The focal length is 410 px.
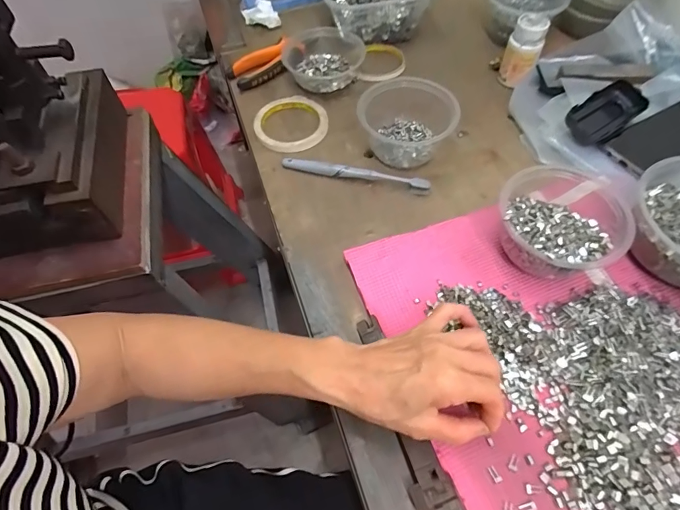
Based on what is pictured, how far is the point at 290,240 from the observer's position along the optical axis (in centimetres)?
45.9

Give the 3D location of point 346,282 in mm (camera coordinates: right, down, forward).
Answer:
(7, 29, 430)

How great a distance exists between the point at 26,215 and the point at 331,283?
0.341 m

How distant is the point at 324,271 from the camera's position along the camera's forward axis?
1.446ft

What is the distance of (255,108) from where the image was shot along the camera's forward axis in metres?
0.557

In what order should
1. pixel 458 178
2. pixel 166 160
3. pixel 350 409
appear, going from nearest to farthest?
pixel 350 409 → pixel 458 178 → pixel 166 160

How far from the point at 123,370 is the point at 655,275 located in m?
0.497

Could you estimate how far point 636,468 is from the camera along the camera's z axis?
30.8 cm

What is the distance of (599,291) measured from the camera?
1.305ft

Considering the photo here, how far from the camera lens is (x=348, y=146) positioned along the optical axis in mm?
523

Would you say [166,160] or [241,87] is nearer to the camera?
[241,87]

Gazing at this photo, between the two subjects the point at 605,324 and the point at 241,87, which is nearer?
the point at 605,324

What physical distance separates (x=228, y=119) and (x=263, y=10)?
91.8 centimetres

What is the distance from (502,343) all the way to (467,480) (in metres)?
0.115

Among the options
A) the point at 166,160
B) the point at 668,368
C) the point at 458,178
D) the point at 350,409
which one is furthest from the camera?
the point at 166,160

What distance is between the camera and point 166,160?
69.4cm

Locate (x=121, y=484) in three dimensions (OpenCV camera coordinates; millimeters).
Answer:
(-235, 246, 442)

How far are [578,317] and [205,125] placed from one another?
1.516 meters

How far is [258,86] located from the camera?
0.595 m

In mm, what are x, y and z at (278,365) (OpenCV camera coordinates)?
(-47, 86, 319)

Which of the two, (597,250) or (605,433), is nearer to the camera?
(605,433)

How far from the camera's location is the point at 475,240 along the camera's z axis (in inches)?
17.07

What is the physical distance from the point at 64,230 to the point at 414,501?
465 mm
